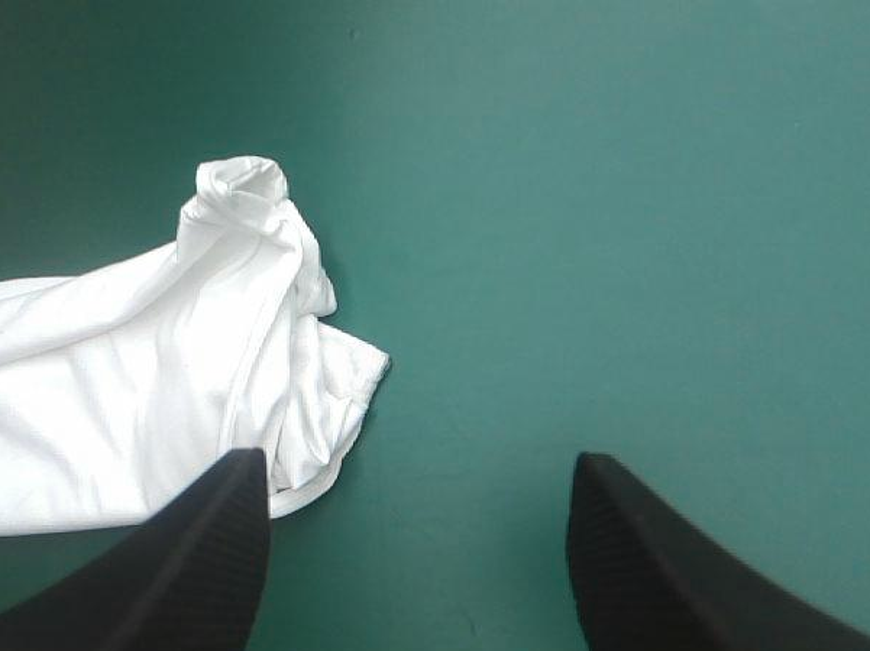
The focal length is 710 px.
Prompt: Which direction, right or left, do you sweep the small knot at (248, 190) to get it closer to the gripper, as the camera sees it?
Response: right

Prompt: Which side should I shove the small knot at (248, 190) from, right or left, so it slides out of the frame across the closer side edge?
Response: right

